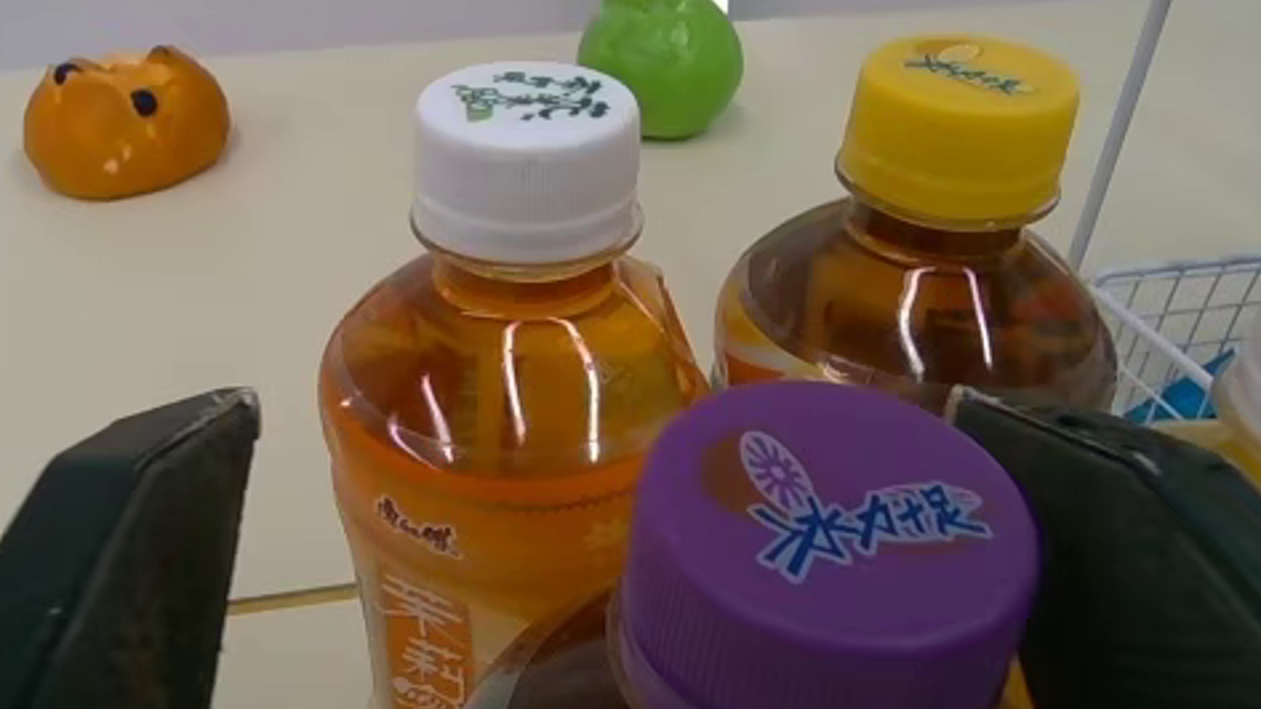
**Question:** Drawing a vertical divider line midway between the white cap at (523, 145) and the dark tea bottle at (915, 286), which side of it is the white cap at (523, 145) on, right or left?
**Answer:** left

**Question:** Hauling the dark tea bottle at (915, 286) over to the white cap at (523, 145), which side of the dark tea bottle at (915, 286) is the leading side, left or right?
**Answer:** left

